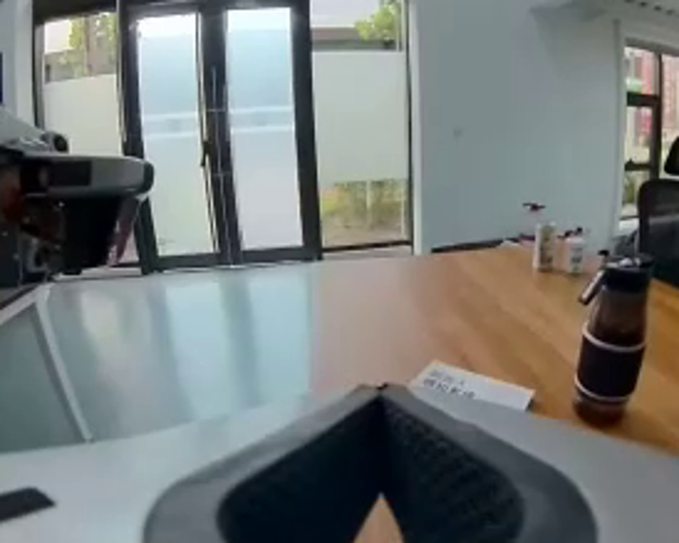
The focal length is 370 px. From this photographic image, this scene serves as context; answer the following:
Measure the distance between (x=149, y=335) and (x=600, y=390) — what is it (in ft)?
8.458

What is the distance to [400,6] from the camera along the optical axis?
2.908m

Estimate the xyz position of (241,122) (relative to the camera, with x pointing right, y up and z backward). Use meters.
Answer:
(-0.900, 1.308, -3.158)

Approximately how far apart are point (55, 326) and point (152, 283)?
3.100 feet

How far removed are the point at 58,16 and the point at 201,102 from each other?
174.8cm

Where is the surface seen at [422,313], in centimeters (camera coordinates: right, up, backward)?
(19.9, -10.5, -90.0)

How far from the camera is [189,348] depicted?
7.540 feet

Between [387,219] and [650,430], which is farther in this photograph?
[387,219]

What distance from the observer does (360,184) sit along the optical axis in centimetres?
346.0

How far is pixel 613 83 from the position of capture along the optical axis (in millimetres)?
2963

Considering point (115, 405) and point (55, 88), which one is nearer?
point (115, 405)

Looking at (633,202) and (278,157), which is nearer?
(278,157)

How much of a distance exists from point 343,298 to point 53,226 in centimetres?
77.7

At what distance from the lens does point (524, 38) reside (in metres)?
2.769

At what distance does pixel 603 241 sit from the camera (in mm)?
3528

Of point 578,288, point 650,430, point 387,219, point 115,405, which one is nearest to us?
point 650,430

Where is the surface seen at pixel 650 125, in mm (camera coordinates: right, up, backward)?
(3757, 1661, -3412)

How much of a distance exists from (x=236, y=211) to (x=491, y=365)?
3095 millimetres

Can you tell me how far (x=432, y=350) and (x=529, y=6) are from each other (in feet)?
11.711

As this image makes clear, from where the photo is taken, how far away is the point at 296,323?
2.561m

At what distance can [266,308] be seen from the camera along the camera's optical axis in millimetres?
2786

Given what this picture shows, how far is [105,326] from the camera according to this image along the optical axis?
2.563 meters

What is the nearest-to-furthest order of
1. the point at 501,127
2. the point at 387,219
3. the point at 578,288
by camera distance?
the point at 578,288, the point at 501,127, the point at 387,219
